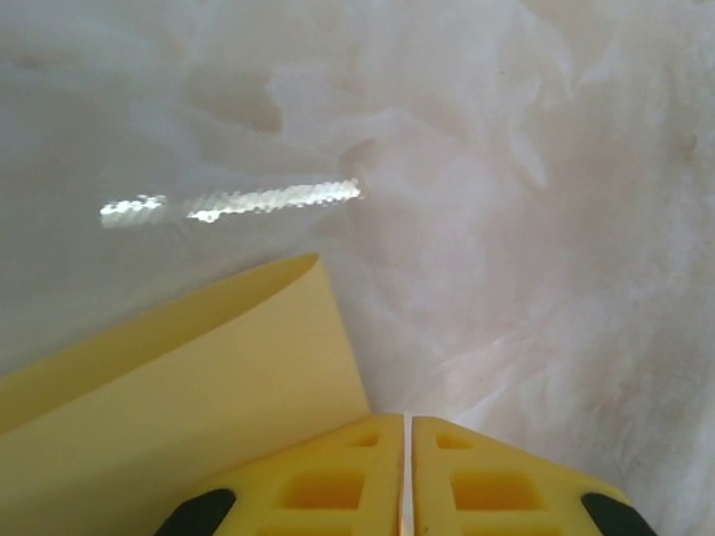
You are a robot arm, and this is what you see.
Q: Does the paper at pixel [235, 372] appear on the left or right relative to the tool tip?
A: Left
